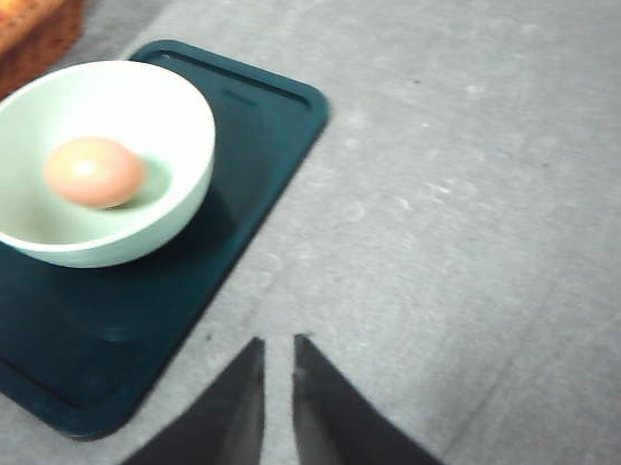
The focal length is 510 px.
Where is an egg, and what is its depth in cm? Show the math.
Position in the image: (91, 170)
Edges: (46, 159), (142, 183)
Apparent span = sqrt((142 - 46)^2 + (183 - 159)^2) = 99 px
Real span: about 5.4 cm
Distance = focal length * real span / apparent span = 510 * 5.4 / 99 = 27.8 cm
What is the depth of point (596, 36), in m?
0.394
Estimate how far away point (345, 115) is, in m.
0.360
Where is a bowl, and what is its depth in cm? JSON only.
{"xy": [134, 103], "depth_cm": 31.5}
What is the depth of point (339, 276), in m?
0.293
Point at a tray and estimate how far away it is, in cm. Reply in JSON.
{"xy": [73, 343], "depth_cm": 27.4}
